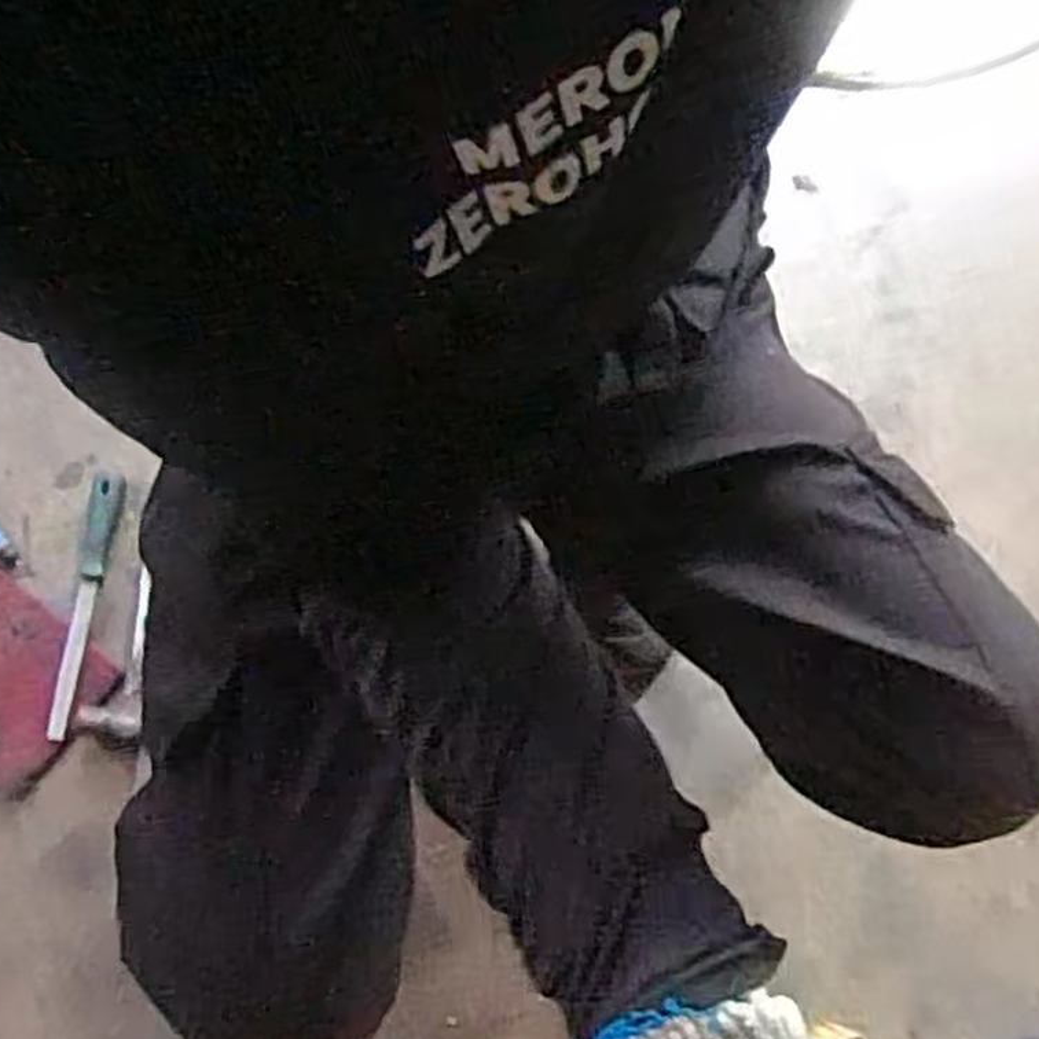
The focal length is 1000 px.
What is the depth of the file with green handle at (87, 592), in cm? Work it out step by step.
Edge pixels: (112, 471), (51, 742)
True size ≈ 24.9 cm
Apparent size = √((112 - 51)² + (742 - 471)²) = 278 px
Depth = focal length · true size / apparent size = 1000 · 24.9 / 278 = 89.6 cm
